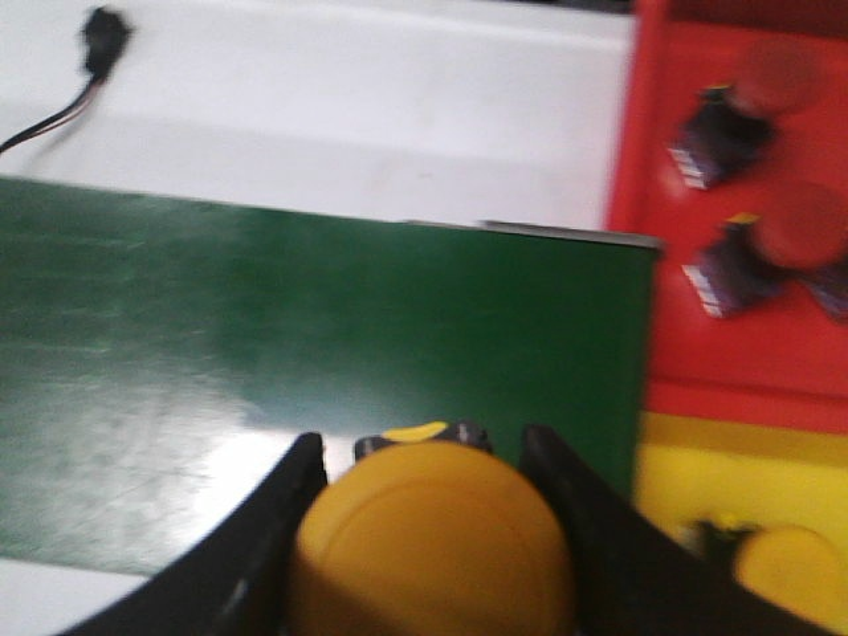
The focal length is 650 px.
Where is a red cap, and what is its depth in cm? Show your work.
Position in the image: (799, 231)
Edges: (800, 182), (800, 269)
Span in the image = 269 - 182 = 87 px
Physical span ≈ 3.6 cm
Distance = focal length · physical span / span in the image = 650 · 3.6 / 87 = 26.9 cm
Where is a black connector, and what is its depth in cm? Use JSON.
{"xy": [104, 32], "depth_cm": 36.9}
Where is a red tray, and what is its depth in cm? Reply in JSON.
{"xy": [770, 365], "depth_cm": 32.0}
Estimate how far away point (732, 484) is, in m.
0.30
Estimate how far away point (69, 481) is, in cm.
24.5
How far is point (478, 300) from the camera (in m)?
0.26
